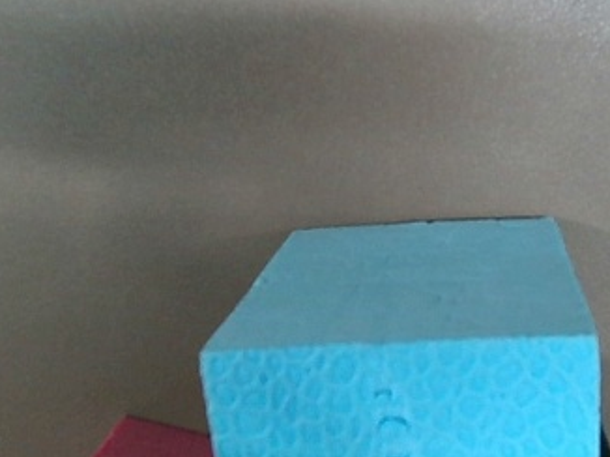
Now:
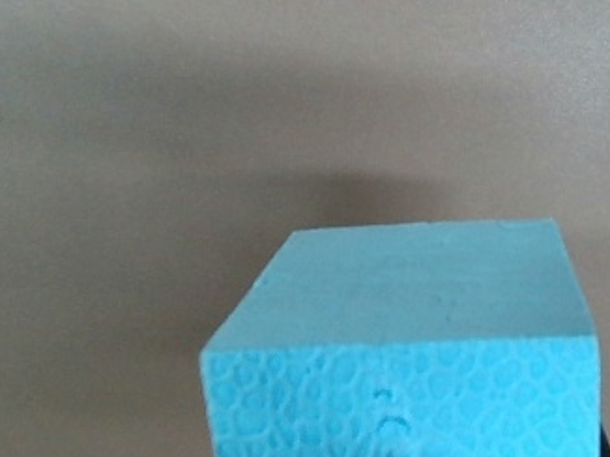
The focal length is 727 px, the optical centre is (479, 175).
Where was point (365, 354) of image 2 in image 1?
moved
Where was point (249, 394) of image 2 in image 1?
moved
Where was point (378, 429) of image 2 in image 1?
moved
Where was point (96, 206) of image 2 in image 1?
out of view
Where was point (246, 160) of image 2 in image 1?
out of view
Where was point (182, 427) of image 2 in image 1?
out of view
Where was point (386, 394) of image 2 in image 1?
moved
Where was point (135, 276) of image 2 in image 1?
out of view
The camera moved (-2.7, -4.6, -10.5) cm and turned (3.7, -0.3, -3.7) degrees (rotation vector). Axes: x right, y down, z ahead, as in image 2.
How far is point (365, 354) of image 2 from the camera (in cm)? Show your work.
Same point in image 1: it moved, so can't triangulate
Depth ≈ 10.6 cm
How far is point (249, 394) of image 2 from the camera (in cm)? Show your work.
Same point in image 1: it moved, so can't triangulate
Depth ≈ 10.7 cm
